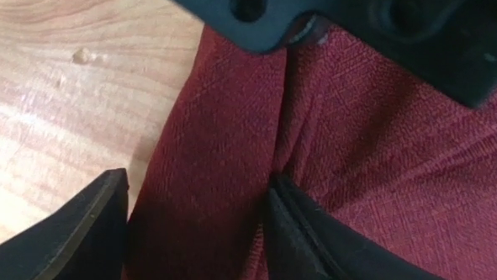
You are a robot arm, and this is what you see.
1. Need the closer of the surface at (277, 190) and the surface at (407, 114) to the camera. Use a full sentence.
When the surface at (277, 190) and the surface at (407, 114) are compared by distance to the camera, the closer is the surface at (277, 190).
2. Find the distance between the surface at (105, 165) and the camera. Use a full sentence.
From the lens, the surface at (105, 165) is about 15.9 centimetres away.
3. The surface at (184, 30) — depth? Tell me briefly.
The surface at (184, 30) is at a depth of 15.3 centimetres.
